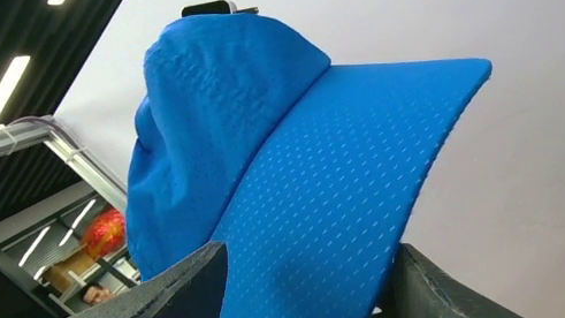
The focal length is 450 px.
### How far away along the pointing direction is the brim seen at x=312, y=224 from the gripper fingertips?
0.014 m.

